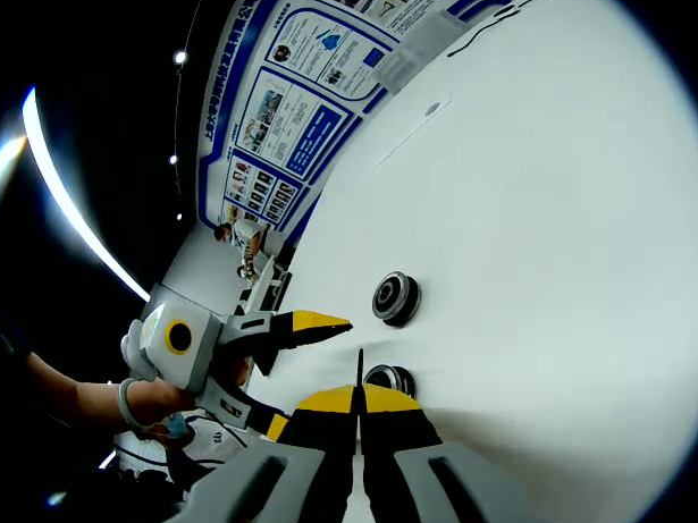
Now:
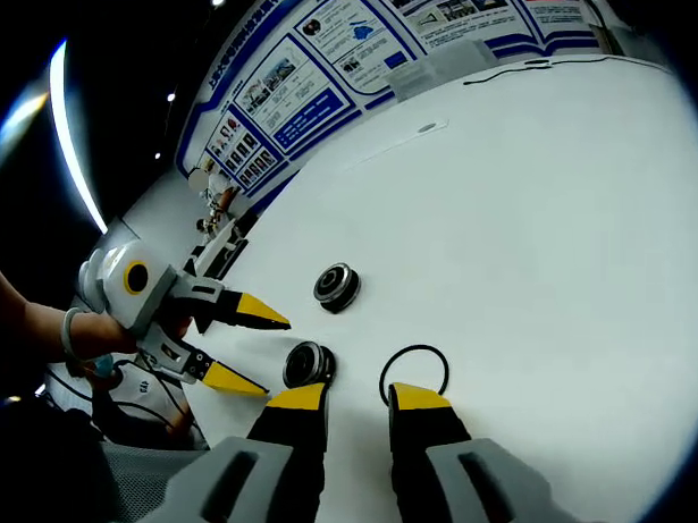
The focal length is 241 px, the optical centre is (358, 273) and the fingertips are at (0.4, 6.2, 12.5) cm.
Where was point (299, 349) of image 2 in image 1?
[372, 376]
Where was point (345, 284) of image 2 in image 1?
[405, 293]
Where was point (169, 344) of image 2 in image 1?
[228, 399]
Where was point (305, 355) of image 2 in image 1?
[381, 381]
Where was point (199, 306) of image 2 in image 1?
[253, 343]
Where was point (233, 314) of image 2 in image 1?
[290, 337]
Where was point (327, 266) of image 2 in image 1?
[380, 279]
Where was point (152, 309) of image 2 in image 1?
[205, 363]
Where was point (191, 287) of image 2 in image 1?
[239, 327]
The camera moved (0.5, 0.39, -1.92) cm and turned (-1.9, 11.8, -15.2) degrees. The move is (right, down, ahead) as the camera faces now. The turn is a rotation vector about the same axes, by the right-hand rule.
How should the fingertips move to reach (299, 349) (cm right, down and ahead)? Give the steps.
In image 1: (372, 376)
Lens distortion: too large to triangulate
Estimated depth ≈ 17.8 cm
Right of the camera ≈ -4.7 cm
Down from the camera ≈ 6.0 cm
Offset = (right, down, depth) - fingertips = (-4.7, 6.0, 17.8) - (0.4, 6.2, 12.5) = (-5.1, -0.2, 5.3) cm
Between the fingers? no
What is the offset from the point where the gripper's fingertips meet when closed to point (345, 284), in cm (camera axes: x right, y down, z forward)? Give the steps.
In image 1: (405, 293)
Lens distortion: small
Corrected for the turn = (405, 293) rotated by (1.9, -11.8, 15.2) degrees = (350, 290)
Shift in y = 290 - 284 = 6 px, too small to triangulate
Estimated depth ≈ 20.0 cm
Right of the camera = (x - centre x) * depth / focal length = (345 - 358) * 20.0 / 241 = -1.1 cm
Down from the camera = (y - centre y) * depth / focal length = (284 - 273) * 20.0 / 241 = 0.9 cm
Offset = (right, down, depth) - fingertips = (-1.1, 0.9, 20.0) - (0.4, 6.2, 12.5) = (-1.5, -5.3, 7.5) cm
Between the fingers? no
